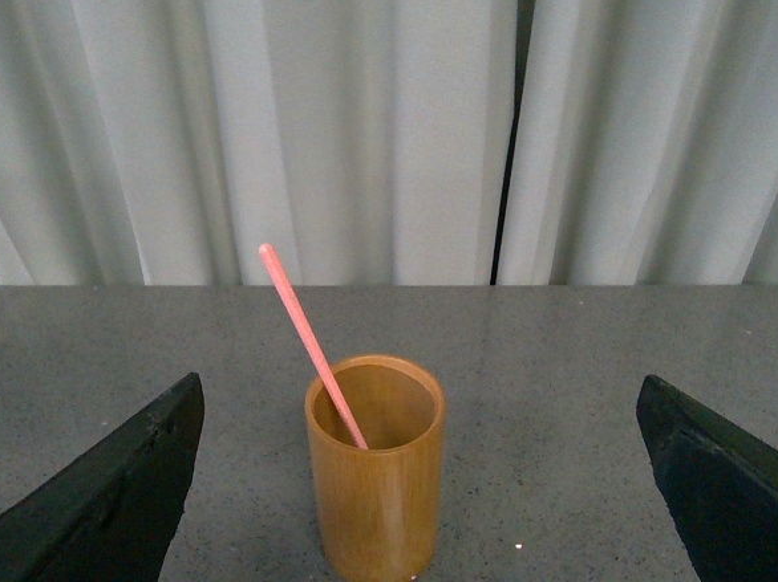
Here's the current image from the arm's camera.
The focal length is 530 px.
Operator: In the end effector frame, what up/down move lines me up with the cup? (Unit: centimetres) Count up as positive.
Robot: -18.2
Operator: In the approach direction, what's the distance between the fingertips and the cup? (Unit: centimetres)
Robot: 11.4
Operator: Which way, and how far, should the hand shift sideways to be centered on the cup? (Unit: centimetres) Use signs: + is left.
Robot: 0.3
